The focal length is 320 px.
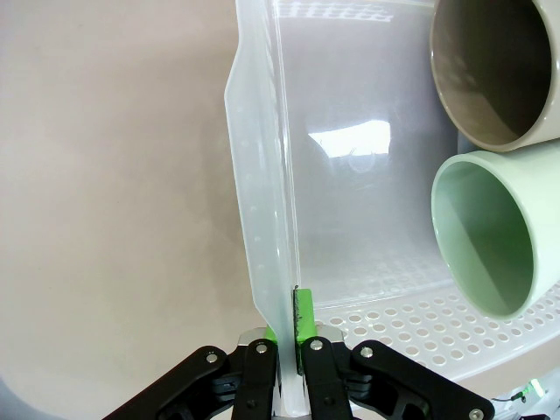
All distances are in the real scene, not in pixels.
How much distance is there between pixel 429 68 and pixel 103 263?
0.813 feet

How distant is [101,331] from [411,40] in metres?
0.294

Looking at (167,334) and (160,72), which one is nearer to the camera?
(160,72)

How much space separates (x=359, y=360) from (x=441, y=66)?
6.71 inches

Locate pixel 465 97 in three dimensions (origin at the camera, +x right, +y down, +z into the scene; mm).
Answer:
(117, -72, 159)

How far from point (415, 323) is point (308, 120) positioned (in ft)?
0.488

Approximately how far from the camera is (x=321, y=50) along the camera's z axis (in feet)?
0.527

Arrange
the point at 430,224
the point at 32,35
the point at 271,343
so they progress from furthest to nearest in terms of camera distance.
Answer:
the point at 430,224, the point at 32,35, the point at 271,343

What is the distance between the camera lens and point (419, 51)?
16.7cm

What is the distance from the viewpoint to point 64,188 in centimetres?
16.8

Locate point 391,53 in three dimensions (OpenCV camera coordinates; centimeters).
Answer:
(7.1, -9.8, 16.4)

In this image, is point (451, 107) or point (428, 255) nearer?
point (451, 107)

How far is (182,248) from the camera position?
0.191 m

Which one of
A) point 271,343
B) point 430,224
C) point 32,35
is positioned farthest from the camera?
point 430,224

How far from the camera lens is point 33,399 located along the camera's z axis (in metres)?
0.225

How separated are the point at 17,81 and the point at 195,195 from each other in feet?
0.472

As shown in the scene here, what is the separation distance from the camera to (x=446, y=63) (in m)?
0.158

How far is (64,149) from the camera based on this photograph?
16.0 cm

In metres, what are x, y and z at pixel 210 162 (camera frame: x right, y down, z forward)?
(-0.036, -0.031, 0.176)

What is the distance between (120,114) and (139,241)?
0.079m

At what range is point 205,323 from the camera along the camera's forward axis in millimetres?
210

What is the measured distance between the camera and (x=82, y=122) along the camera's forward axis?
6.18 inches

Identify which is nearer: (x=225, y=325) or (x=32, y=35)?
(x=32, y=35)
